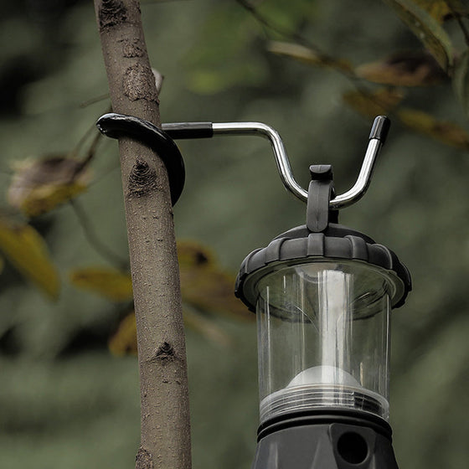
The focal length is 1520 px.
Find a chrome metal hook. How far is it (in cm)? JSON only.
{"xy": [237, 128], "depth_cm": 109.4}
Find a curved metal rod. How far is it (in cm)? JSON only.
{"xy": [286, 166], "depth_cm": 105.7}
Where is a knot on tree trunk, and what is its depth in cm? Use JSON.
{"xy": [141, 179], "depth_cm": 100.8}
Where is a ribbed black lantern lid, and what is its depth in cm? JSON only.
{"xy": [320, 246], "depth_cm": 98.8}
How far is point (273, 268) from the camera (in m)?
1.019
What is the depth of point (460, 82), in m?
1.271
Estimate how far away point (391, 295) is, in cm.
106.2
